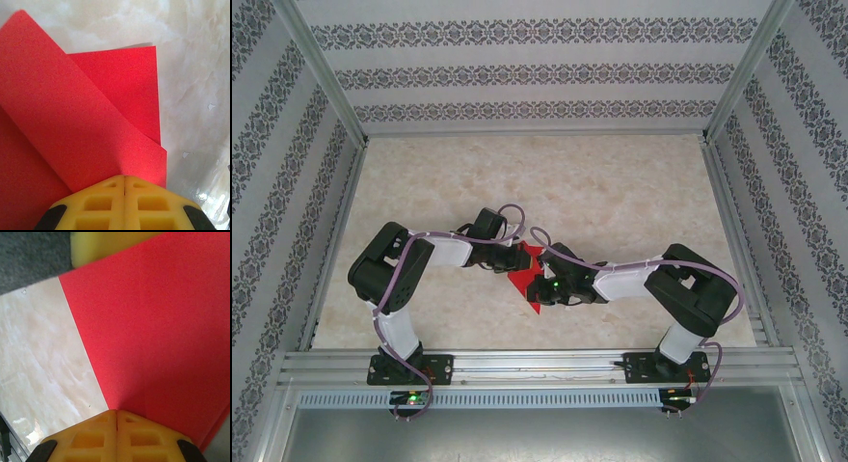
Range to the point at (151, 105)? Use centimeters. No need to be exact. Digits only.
10

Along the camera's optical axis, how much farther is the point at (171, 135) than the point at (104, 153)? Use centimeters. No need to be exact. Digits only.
4

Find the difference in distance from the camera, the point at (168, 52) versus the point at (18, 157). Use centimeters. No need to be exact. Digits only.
5

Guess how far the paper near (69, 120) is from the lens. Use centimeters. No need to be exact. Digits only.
7

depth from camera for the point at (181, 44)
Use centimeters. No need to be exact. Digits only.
12

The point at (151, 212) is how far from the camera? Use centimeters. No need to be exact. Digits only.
6

